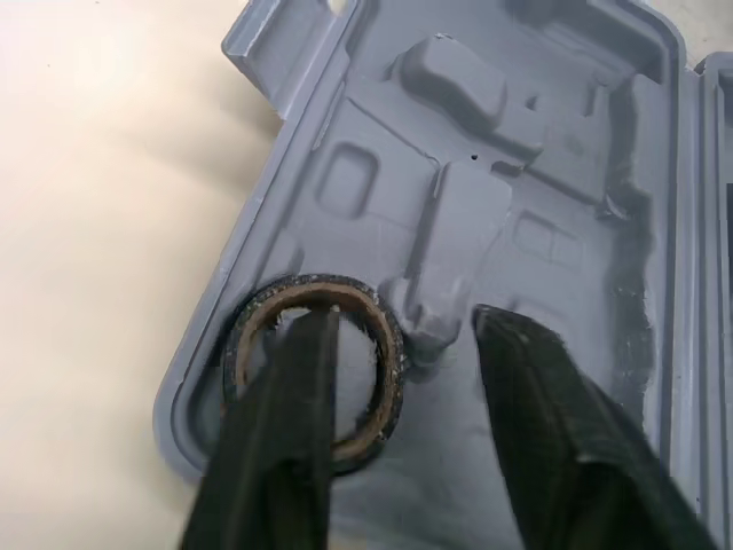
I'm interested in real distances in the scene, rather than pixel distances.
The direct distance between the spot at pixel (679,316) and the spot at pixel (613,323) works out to 1.9 cm.
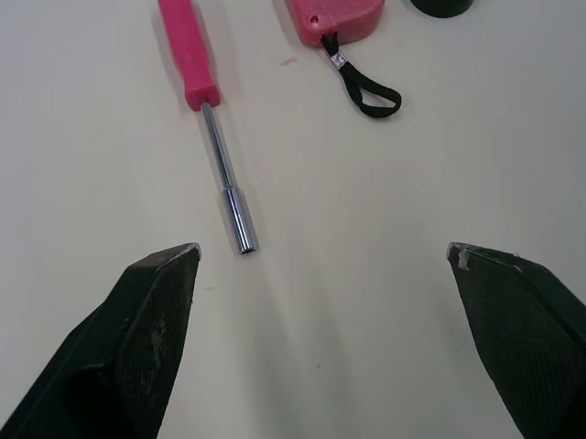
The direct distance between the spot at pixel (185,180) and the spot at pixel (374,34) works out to 14.2 cm.
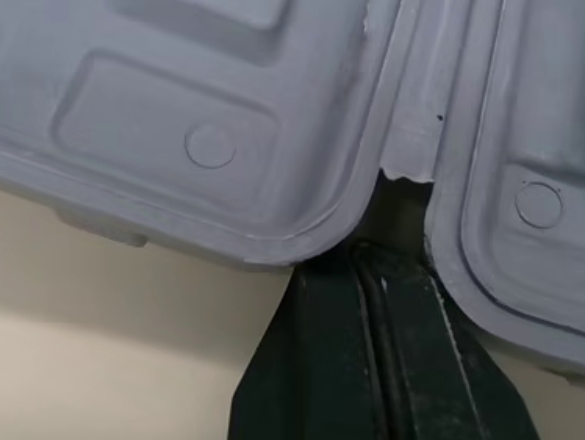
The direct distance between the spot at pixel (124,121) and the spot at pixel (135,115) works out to 0.2 cm.
